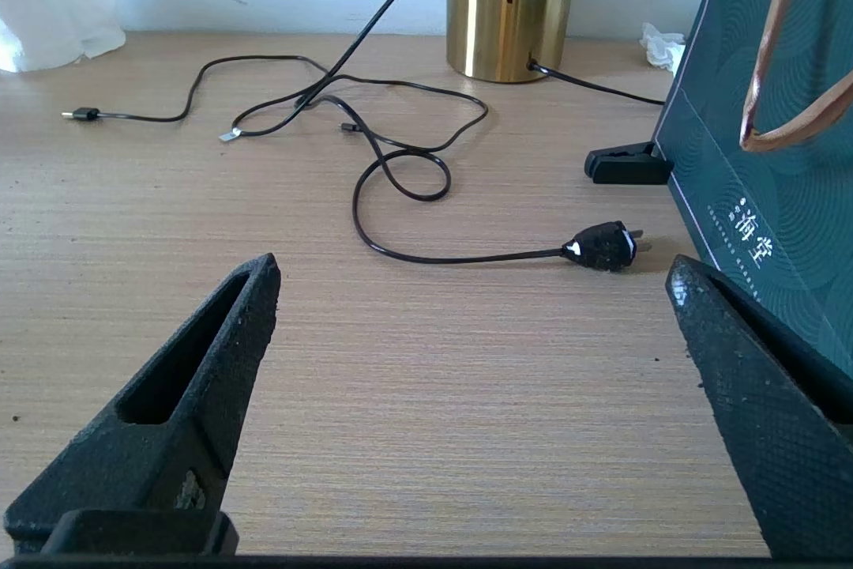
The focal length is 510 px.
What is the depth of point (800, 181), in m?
0.24
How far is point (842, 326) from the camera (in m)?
0.21
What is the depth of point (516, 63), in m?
0.49
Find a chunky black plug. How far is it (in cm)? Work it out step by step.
Location: (602, 247)
Edge pixels: (574, 238), (637, 251)
Apparent span = sqrt((637 - 574)**2 + (251 - 238)**2) = 64 px
Real span ~ 4.0 cm
Depth = focal length * real span / apparent span = 510 * 4.0 / 64 = 31.9 cm
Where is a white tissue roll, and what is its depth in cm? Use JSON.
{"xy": [37, 32], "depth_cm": 51.4}
